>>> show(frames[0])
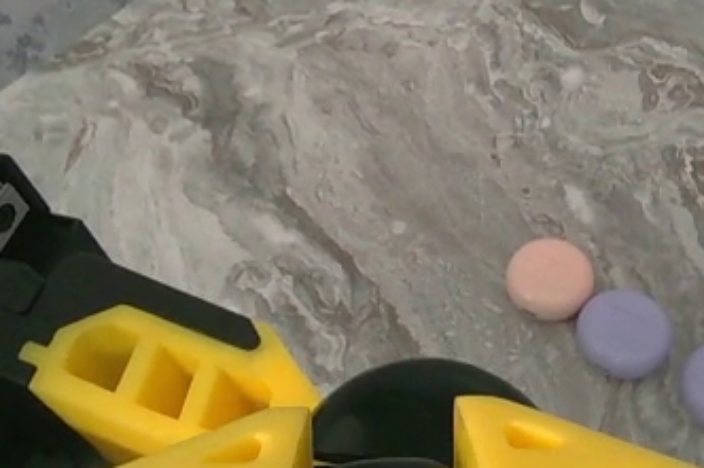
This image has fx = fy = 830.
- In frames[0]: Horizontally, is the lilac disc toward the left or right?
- Right.
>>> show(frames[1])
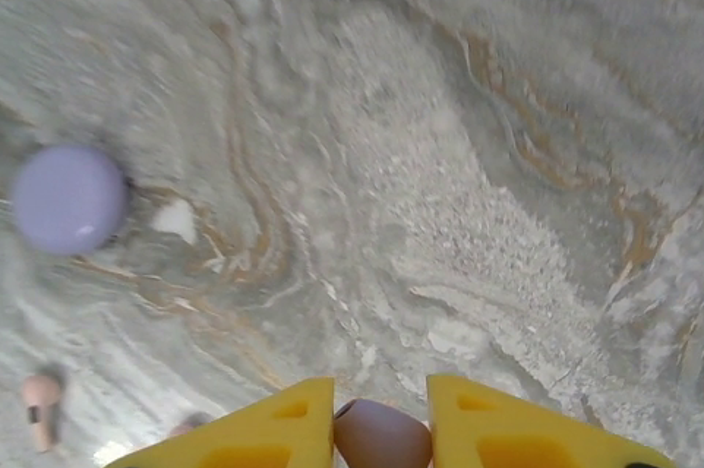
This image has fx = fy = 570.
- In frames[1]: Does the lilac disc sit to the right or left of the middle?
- Left.
